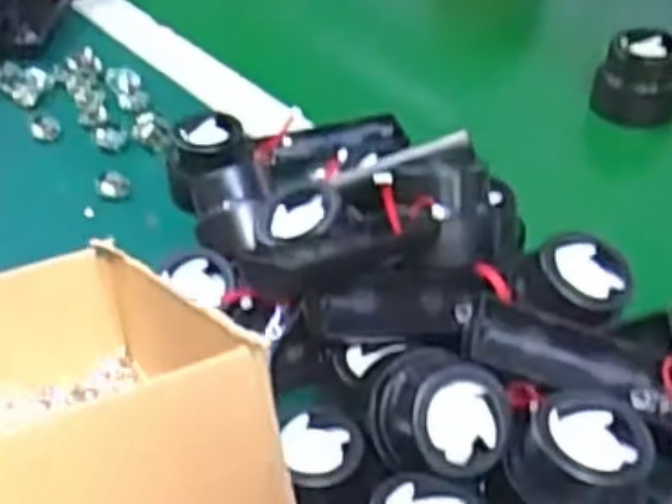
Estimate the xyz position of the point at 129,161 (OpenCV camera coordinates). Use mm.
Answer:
(-147, -65, 710)

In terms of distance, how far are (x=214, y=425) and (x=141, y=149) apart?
0.51 m

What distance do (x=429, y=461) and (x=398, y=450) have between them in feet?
0.05

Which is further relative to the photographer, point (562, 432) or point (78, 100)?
point (78, 100)

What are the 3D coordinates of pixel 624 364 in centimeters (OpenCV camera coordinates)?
(12.8, 5.2, 49.7)

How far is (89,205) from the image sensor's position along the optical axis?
67.1cm

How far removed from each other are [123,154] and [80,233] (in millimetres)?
88

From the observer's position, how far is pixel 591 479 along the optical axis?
43.7 centimetres

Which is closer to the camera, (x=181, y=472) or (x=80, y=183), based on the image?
(x=181, y=472)

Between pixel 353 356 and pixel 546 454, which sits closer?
pixel 546 454

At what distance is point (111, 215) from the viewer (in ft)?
2.20

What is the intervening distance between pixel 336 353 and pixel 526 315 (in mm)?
92

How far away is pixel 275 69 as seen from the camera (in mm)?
2239

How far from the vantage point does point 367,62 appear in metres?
2.10

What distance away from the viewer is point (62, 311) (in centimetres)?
41.8

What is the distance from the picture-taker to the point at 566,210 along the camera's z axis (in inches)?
74.22

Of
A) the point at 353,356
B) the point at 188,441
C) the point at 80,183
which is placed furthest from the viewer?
the point at 80,183

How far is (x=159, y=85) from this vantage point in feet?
2.54

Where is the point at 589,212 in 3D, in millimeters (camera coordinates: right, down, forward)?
(426, -68, 1874)

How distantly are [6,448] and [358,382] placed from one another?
11.36 inches

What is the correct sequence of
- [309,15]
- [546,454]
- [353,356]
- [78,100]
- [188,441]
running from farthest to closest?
[309,15] > [78,100] > [353,356] > [546,454] > [188,441]

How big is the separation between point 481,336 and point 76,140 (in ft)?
1.22

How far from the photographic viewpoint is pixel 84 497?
0.23 metres
